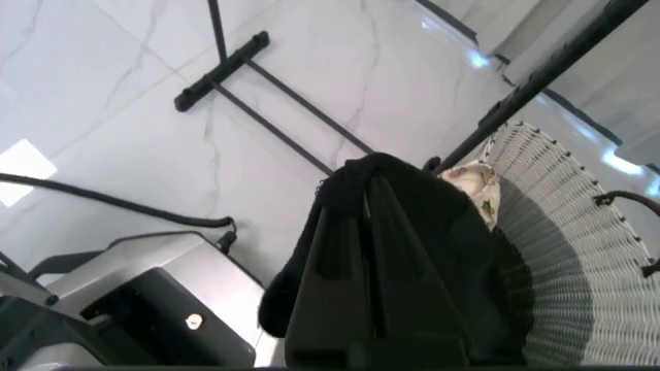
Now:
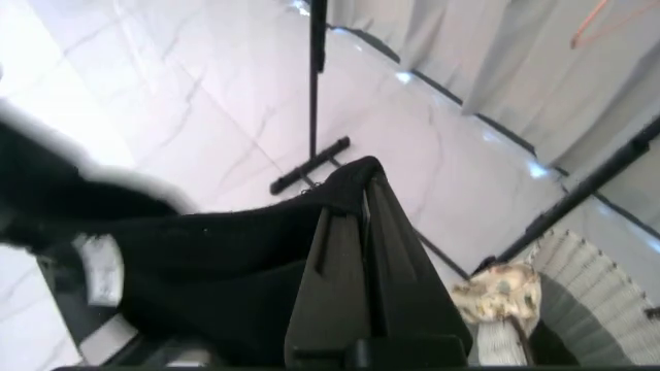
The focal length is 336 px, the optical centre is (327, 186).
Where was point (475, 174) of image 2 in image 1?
[415, 68]
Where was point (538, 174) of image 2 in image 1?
[480, 64]
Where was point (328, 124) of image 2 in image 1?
[237, 17]
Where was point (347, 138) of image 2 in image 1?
[264, 34]
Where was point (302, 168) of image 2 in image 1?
[212, 75]
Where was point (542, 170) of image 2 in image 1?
[484, 59]
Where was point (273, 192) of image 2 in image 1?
[180, 108]
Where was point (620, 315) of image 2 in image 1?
[567, 204]
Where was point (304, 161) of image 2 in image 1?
[214, 66]
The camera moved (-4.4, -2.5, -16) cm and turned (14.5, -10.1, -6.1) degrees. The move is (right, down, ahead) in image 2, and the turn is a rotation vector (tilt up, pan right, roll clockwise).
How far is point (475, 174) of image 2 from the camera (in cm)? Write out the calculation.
Same point in image 1: (415, 68)
Lens distortion: small
With the camera's turn undone = (415, 68) rotated by (-14.5, 10.1, 6.1) degrees = (484, 166)
Disparity in x = 484 - 475 = 9 px, too small to triangulate
Depth: about 137.8 cm
